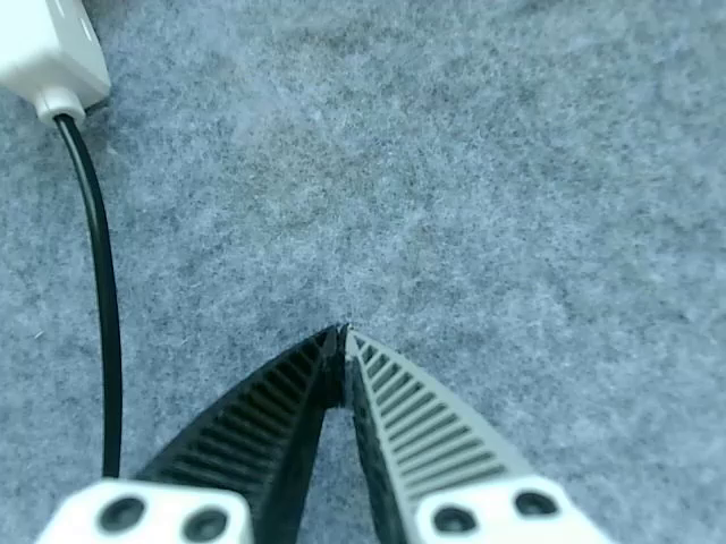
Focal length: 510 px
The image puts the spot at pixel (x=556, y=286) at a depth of 120 millimeters.
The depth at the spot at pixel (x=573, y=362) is 118 millimeters.
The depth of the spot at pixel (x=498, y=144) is 123 millimeters.
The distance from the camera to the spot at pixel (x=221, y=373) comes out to 136 millimeters.
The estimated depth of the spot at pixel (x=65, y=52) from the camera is 124 millimeters.
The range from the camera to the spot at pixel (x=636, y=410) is 115 millimeters.
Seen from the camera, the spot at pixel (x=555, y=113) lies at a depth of 121 millimeters.
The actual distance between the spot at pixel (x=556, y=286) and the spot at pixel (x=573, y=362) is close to 18 millimeters.
